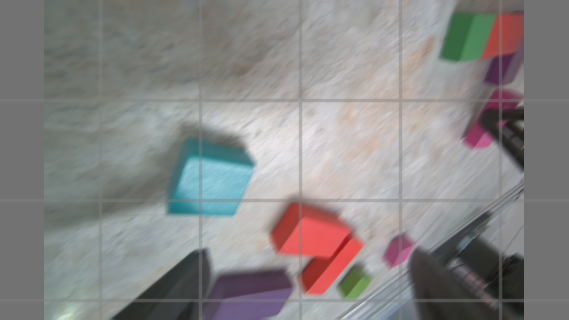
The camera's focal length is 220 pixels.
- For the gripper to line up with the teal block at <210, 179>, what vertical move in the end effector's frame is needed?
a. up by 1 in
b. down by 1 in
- a
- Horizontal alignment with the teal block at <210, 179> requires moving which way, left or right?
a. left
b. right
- a
